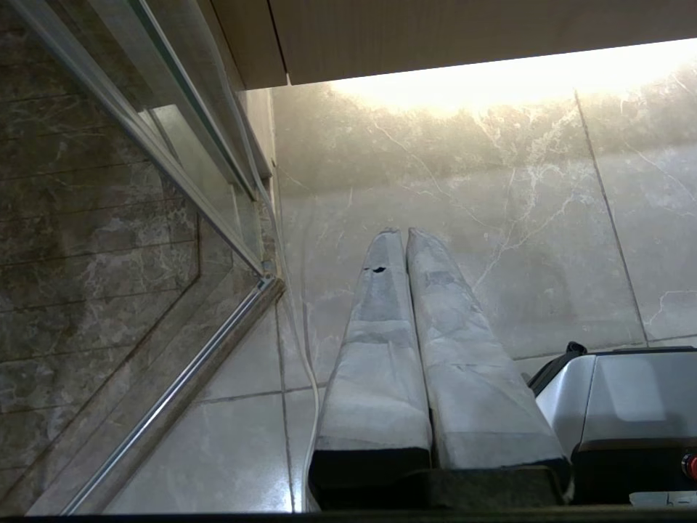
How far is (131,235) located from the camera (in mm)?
781

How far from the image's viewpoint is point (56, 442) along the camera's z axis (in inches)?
26.74

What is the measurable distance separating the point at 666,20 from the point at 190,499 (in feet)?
3.09

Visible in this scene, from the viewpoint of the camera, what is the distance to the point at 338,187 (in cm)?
83.7

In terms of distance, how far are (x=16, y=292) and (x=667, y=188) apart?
3.616 feet

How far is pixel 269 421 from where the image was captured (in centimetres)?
71.1

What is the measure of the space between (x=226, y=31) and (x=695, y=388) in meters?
0.65

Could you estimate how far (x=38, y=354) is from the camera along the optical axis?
715mm

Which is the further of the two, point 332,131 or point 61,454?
point 332,131

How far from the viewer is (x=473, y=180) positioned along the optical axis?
32.79 inches

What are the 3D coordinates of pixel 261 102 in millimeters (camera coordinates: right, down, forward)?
(-150, -266, 798)

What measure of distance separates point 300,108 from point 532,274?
514 mm

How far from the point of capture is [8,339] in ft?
2.37

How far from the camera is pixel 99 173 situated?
81.8 cm

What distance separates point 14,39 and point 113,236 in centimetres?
36.6

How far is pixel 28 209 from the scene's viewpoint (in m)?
0.79

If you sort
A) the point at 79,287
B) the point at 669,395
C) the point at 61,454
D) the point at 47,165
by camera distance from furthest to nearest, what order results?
the point at 47,165 → the point at 79,287 → the point at 61,454 → the point at 669,395

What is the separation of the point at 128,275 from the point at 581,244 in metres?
0.75

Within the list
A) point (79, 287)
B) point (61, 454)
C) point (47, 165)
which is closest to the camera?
point (61, 454)

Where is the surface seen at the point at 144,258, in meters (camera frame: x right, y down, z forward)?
(-0.333, -0.003, 0.767)

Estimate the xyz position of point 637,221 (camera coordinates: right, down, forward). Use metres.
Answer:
(0.498, -0.067, 0.800)

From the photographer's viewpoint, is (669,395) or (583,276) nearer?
(669,395)
